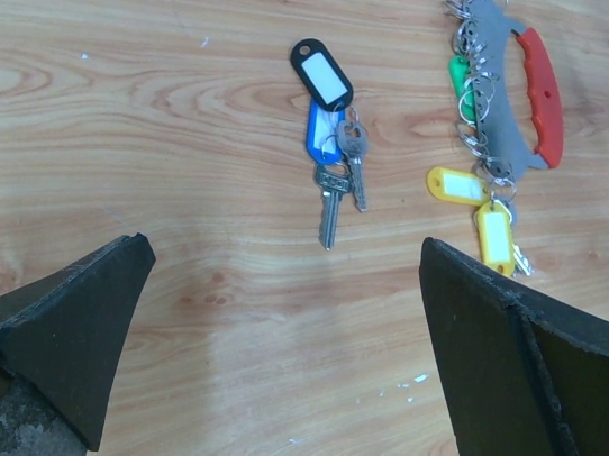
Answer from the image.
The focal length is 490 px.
**Would you say the yellow-tagged key at (457, 187) is left or right of the gripper?**
Right

**Along the approach axis only, how far from the fingertips to the yellow-tagged key at (457, 187)?**
Approximately 11.6 cm

